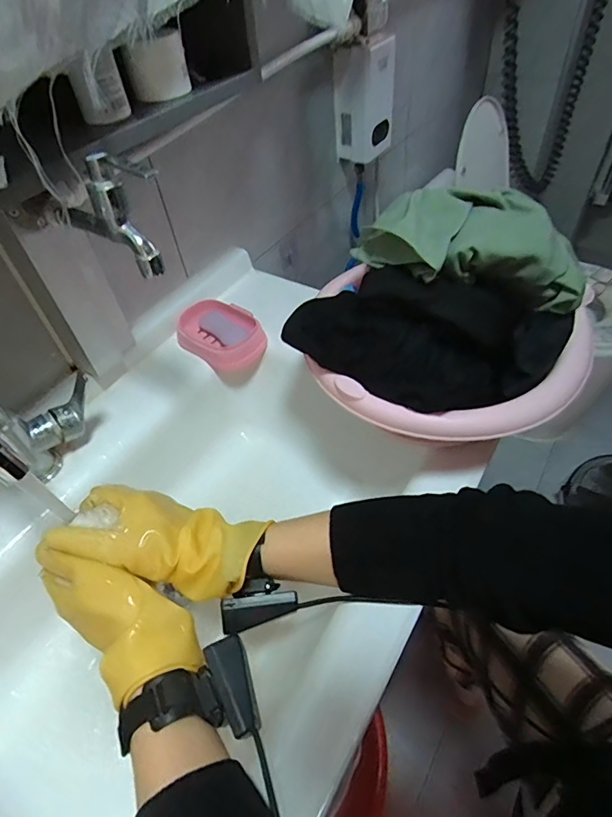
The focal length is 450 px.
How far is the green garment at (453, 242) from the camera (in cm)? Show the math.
Opposite edges: (364, 229), (586, 284)
True size: about 22.4 cm
Size in the image = sqrt((586 - 364)^2 + (284 - 229)^2) = 229 px
Depth = focal length * true size / size in the image = 450 * 22.4 / 229 = 44.0 cm
